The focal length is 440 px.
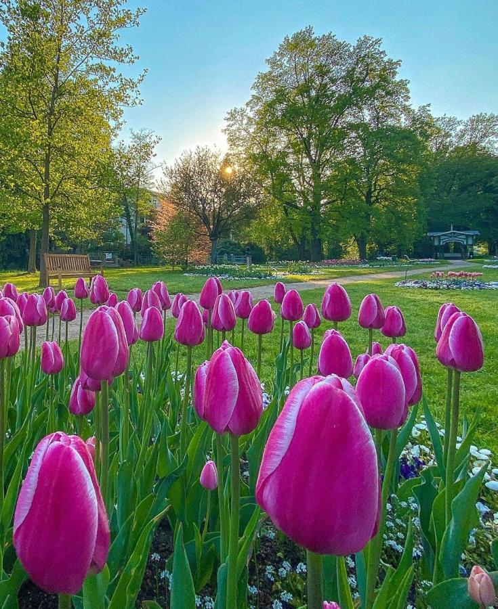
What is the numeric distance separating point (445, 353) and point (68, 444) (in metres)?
0.99

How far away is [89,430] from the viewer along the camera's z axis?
1.70 m

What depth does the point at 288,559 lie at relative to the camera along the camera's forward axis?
1509mm

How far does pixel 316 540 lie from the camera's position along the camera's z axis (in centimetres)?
46

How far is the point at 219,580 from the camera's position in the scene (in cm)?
83

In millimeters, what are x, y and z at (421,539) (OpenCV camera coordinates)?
(583, 798, 1492)

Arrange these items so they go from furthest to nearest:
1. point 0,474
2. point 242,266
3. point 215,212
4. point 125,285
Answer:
point 215,212, point 242,266, point 125,285, point 0,474

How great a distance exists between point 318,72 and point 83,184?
2118 centimetres

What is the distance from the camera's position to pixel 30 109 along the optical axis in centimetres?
1189

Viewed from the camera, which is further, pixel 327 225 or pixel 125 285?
pixel 327 225

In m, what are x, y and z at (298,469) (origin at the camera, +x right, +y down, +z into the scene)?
(0.05, 0.17, 0.46)

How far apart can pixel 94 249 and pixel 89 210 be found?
2197cm

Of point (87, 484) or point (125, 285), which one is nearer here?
point (87, 484)

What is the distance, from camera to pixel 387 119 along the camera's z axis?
30375mm

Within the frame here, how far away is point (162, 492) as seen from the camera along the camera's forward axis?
1.29m

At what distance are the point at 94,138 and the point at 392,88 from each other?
2308 centimetres

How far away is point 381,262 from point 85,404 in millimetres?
29322

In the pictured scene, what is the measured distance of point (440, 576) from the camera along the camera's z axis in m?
1.08

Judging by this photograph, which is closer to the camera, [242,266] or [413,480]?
[413,480]

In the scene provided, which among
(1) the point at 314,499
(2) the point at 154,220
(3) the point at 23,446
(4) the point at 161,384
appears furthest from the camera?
(2) the point at 154,220

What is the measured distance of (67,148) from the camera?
12.3 metres

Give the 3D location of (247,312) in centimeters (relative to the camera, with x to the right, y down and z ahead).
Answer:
(-1, 4, 220)

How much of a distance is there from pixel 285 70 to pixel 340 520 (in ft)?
107
